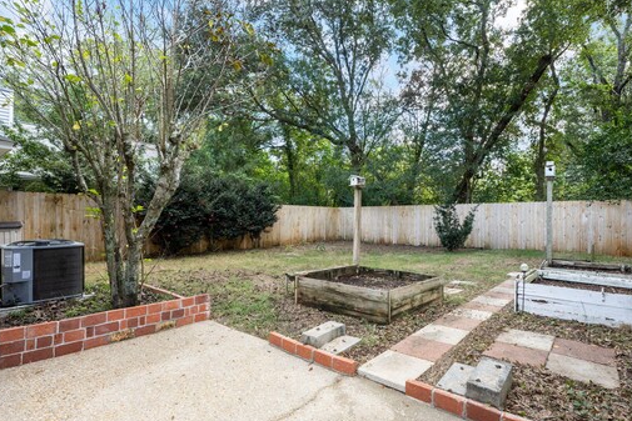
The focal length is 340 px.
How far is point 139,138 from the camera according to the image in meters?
3.56

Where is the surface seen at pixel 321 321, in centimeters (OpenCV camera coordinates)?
(7, 113, 338)

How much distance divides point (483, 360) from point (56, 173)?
9068 mm

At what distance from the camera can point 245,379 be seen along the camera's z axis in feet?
7.72

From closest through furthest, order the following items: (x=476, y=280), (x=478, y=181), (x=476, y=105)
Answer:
(x=476, y=280) → (x=476, y=105) → (x=478, y=181)

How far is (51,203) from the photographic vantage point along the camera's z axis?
24.4ft

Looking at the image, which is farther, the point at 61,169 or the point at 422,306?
the point at 61,169

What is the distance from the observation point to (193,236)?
28.6 feet

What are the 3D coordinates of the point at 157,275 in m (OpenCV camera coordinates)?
(-2.70, 1.13, 6.05)

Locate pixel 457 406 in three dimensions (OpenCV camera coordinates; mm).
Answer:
(824, 1136, 1858)

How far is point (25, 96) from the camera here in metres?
3.20

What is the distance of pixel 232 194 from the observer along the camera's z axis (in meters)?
9.32

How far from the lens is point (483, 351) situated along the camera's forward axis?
102 inches

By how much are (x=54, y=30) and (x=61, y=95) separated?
23.3 inches

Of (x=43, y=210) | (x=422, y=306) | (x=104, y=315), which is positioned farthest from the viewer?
(x=43, y=210)

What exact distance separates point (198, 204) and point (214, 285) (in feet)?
12.9

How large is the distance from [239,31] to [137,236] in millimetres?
2810

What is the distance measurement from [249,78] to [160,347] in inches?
222

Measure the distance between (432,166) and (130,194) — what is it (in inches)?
371

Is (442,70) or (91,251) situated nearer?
(91,251)

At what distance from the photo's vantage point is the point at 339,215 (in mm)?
13500

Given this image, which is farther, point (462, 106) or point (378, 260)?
point (462, 106)

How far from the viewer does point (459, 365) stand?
2234 mm
